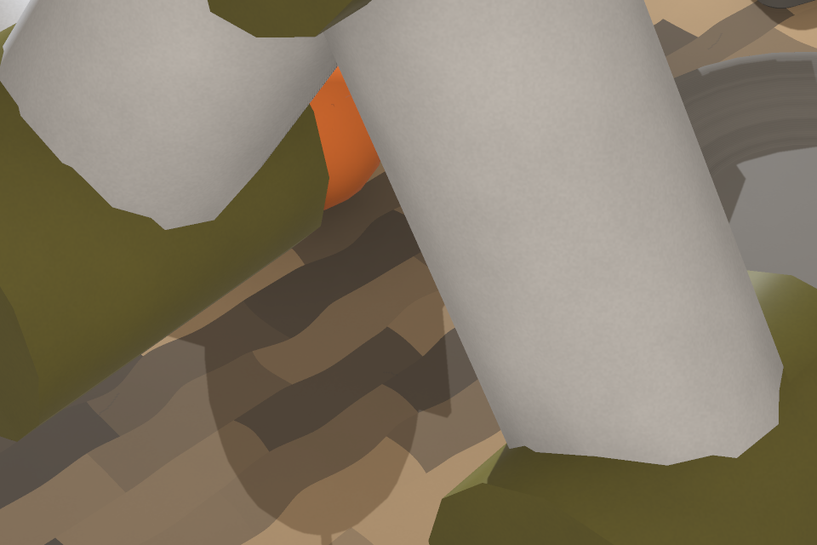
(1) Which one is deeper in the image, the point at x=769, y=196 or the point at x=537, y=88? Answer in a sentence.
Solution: The point at x=769, y=196 is more distant.
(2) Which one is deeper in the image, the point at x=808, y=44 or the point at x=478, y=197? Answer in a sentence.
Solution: The point at x=808, y=44 is more distant.
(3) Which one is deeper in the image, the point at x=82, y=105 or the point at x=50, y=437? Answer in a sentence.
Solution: The point at x=50, y=437 is more distant.
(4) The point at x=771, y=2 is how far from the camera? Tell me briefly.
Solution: Maybe 708mm.
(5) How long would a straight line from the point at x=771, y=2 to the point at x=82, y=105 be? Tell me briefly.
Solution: Best guess: 401mm.
